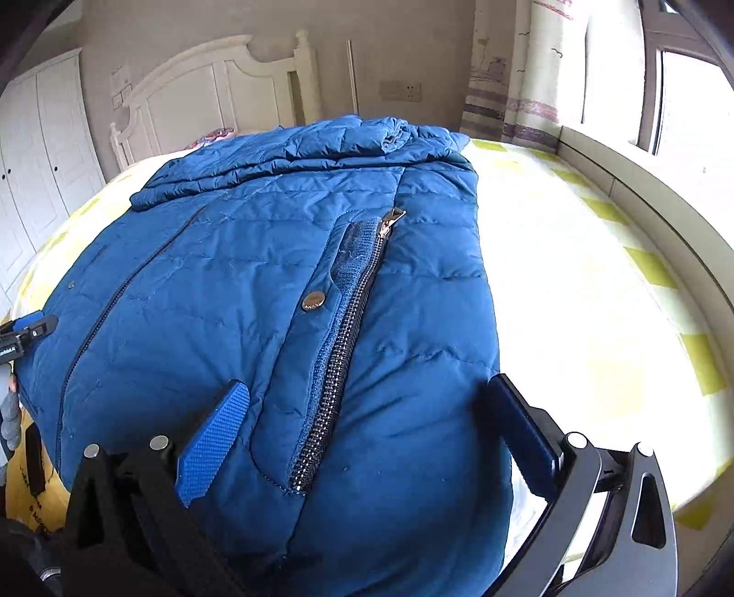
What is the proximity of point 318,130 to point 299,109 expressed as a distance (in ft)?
3.382

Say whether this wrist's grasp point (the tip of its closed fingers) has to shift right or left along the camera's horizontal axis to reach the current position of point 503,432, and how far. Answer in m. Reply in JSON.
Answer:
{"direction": "right", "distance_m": 0.045}

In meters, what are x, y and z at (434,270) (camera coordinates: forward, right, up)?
(0.139, 0.033, 0.017)

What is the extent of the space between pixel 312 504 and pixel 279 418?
0.111ft

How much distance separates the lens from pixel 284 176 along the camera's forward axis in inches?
10.21

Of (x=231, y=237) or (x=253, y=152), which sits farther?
(x=253, y=152)

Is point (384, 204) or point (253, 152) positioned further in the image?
point (253, 152)

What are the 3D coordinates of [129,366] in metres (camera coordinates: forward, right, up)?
(0.102, -0.121, -0.032)

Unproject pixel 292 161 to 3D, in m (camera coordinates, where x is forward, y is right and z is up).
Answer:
(0.268, -0.082, 0.151)

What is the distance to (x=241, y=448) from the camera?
0.086m

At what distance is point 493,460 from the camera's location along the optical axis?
0.079m

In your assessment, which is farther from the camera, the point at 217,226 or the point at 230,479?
the point at 217,226

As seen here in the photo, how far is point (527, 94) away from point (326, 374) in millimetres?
589

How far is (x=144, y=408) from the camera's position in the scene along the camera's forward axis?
0.091 m

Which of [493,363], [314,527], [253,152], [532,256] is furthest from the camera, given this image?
[253,152]

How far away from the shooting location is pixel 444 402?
9.4cm

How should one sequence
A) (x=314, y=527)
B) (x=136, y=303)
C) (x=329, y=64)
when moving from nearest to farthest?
(x=314, y=527), (x=136, y=303), (x=329, y=64)

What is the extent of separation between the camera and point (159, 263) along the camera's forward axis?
6.47 inches

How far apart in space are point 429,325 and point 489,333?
0.086 feet

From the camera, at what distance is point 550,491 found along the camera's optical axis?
0.052 metres

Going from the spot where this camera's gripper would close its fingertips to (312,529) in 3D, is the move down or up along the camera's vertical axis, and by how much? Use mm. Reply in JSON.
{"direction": "down", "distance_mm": 33}

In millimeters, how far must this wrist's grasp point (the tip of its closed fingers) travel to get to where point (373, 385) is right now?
30

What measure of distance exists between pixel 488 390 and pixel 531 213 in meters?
0.206

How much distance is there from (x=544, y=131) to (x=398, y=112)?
2.613 feet

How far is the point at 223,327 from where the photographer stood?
122mm

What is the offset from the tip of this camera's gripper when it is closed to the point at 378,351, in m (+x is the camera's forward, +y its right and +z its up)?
(-0.020, 0.002, 0.018)

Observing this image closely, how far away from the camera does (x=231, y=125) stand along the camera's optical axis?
106.8 centimetres
